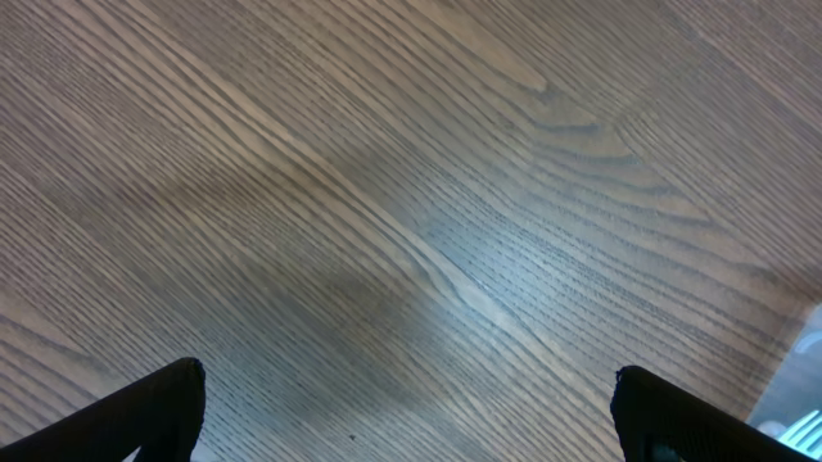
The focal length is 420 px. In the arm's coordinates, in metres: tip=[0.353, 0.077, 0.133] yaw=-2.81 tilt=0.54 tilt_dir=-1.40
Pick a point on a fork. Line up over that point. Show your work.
Fork: at (800, 436)
Spot straight below the gripper: (385, 310)
Gap right in the image ~ 0.252 m
Gap up in the image ~ -0.076 m
Image right, in the arm's axes = (cos(yaw), sin(yaw)) = (cos(-2.81), sin(-2.81)) = (-0.946, -0.326)
Image up, in the arm's axes = (-sin(yaw), cos(yaw)) = (0.326, -0.946)
Move = gap right * image right + gap up * image up = 0.252 * (-0.946, -0.326) + (-0.076) * (0.326, -0.946) = (-0.263, -0.010) m
Target = tip + move = (0.353, 0.077) + (-0.263, -0.010) = (0.090, 0.067) m
Distance to move = sqrt((-0.263)**2 + (-0.010)**2) = 0.263 m
Already lined up (within 0.02 m)? 0.263 >= 0.02, so no
